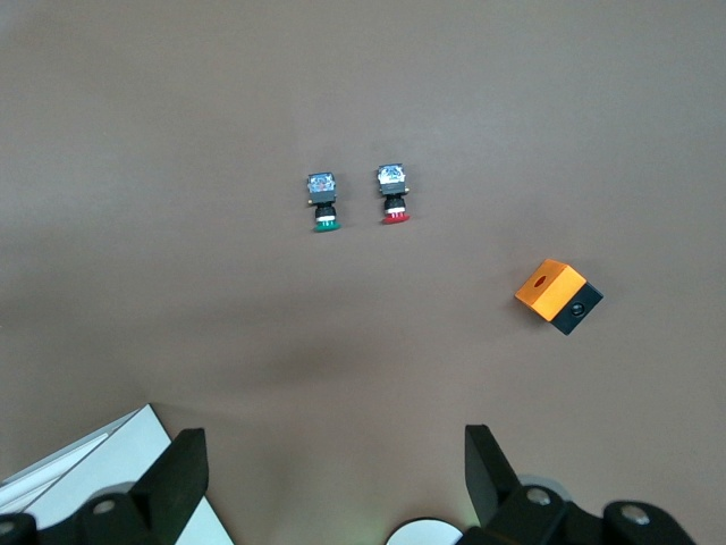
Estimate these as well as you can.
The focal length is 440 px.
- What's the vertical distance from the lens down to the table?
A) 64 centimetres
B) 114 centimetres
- A)
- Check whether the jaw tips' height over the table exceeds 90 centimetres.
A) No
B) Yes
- A)
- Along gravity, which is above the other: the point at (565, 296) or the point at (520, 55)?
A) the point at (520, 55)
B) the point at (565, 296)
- B)
